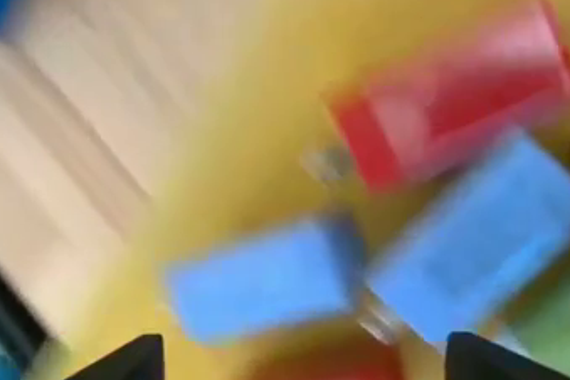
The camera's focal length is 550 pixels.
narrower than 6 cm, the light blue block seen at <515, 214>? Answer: Yes.
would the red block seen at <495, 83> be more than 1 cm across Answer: Yes.
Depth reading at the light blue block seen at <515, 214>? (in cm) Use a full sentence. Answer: The distance from the camera to the light blue block seen at <515, 214> is 13.5 cm.
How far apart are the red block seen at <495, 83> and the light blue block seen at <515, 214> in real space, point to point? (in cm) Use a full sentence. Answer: The distance separating the red block seen at <495, 83> and the light blue block seen at <515, 214> is roughly 3.2 cm.
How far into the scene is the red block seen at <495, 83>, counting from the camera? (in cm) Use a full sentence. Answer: Along the camera's viewing axis, the red block seen at <495, 83> is 13.0 cm out.
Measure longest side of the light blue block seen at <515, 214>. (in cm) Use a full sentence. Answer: A ruler laid along the light blue block seen at <515, 214> would read about 5.5 cm.
